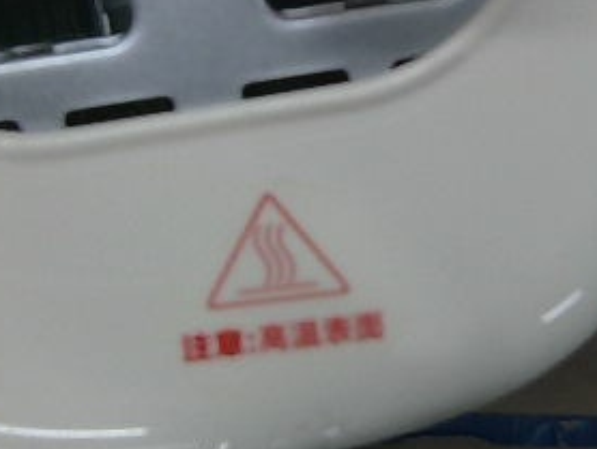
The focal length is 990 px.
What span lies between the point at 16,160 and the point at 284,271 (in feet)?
0.12

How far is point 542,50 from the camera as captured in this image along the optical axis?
0.400 feet

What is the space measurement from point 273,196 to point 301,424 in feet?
0.10

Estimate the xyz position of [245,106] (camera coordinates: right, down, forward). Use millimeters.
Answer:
(-6, -15, 125)

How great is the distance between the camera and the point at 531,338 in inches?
5.10

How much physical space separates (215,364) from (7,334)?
0.085 feet

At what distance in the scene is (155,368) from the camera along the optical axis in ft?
0.42

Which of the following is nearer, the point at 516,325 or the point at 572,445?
the point at 516,325

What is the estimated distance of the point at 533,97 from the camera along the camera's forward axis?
0.403ft

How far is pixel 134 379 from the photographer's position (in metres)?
0.13

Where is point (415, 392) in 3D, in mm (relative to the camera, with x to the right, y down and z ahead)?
(15, 22, 130)

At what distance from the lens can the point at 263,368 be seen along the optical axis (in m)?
0.13

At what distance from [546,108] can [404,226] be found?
0.077 ft

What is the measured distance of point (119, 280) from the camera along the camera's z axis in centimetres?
12.8

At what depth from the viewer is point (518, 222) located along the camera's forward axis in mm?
126

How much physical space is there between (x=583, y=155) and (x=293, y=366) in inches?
1.81

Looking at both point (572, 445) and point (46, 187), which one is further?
point (572, 445)

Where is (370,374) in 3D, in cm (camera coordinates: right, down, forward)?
(0.9, 1.9, 12.9)

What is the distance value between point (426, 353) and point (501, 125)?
0.03 meters

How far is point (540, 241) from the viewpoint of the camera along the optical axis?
0.13m
